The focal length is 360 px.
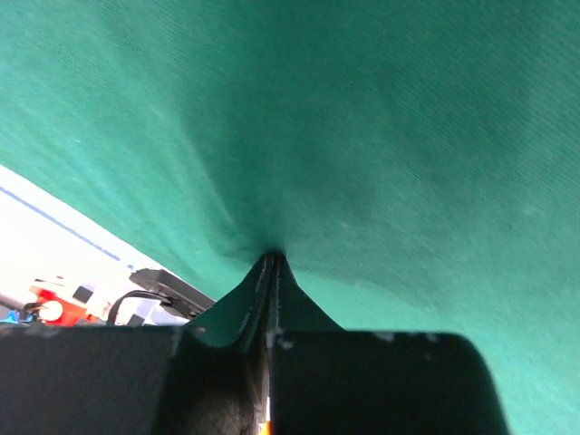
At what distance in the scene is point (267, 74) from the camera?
7.6cm

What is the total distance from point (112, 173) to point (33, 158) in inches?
2.05

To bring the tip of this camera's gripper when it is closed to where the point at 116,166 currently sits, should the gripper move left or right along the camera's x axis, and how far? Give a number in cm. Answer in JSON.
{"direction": "left", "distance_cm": 6.4}

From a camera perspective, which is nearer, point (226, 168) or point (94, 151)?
point (226, 168)

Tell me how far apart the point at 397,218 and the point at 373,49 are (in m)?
0.049

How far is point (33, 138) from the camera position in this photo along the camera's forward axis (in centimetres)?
15.1

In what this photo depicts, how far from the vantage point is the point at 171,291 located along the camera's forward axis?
29.9 centimetres

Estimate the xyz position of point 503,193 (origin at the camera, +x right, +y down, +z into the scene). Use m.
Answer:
(0.047, -0.006, 0.077)

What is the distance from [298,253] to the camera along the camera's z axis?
0.464ft

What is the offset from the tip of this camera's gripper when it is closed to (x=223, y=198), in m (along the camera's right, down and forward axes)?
(-0.018, -0.026, -0.021)

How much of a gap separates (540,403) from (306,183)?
17.2 cm

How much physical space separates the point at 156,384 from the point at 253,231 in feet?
0.368

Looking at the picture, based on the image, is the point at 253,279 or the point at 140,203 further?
the point at 140,203

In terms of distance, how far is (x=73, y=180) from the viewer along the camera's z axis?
6.89 inches

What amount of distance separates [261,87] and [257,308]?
0.053 metres

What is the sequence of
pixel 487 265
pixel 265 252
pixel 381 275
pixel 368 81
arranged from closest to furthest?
pixel 368 81 < pixel 487 265 < pixel 381 275 < pixel 265 252

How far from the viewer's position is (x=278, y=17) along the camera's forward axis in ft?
0.212

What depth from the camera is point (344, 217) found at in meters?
0.109

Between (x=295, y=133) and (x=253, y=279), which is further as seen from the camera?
(x=253, y=279)

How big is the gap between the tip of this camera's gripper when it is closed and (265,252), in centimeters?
0.8

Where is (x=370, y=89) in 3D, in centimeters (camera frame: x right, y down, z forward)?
(1.6, -2.6, 7.0)

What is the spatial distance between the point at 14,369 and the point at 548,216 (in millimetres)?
94

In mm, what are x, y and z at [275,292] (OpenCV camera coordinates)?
(-4, 20, 103)

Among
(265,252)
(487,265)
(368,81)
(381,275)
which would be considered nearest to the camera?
(368,81)

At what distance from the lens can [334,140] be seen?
8.4 cm

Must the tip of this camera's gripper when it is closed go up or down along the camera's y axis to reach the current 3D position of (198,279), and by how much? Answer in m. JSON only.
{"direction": "down", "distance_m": 0.021}

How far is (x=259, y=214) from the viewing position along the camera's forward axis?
128 mm
